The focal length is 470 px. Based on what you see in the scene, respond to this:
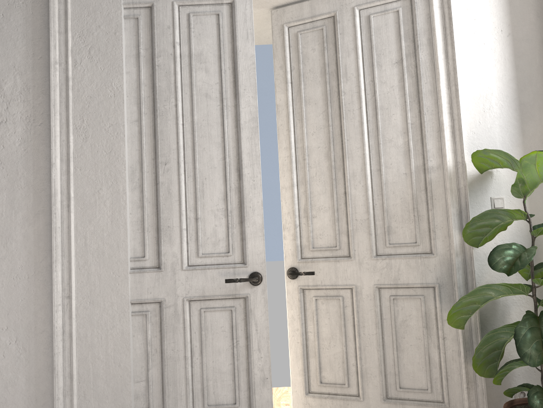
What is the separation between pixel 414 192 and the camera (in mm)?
2829

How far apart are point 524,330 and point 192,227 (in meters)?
1.79

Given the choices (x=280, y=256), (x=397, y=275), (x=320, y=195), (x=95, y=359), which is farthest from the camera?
(x=280, y=256)

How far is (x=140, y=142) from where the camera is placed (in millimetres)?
2801

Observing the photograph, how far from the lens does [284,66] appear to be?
3203 mm

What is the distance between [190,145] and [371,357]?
1.68 meters

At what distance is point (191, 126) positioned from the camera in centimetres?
281

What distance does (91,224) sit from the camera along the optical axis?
272 centimetres

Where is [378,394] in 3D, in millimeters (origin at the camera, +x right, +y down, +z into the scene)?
(644, 1121, 2832)

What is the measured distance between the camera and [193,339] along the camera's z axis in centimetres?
270

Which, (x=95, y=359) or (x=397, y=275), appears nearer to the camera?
(x=95, y=359)

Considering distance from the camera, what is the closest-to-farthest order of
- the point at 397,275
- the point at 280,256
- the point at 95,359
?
1. the point at 95,359
2. the point at 397,275
3. the point at 280,256

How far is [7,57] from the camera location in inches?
110

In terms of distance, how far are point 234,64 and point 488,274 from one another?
1939 mm

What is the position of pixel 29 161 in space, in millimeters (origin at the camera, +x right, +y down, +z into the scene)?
(-1411, -270, 2747)

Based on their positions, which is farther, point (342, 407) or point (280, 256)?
point (280, 256)

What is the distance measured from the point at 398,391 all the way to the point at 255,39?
277 centimetres

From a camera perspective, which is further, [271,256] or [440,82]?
[271,256]

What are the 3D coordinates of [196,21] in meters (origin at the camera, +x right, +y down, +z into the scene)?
(-0.46, -1.14, 2.87)

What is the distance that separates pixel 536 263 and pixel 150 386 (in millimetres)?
2314

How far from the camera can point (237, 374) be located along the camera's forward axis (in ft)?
8.78

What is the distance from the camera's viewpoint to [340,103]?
3053mm

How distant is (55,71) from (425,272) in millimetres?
2477
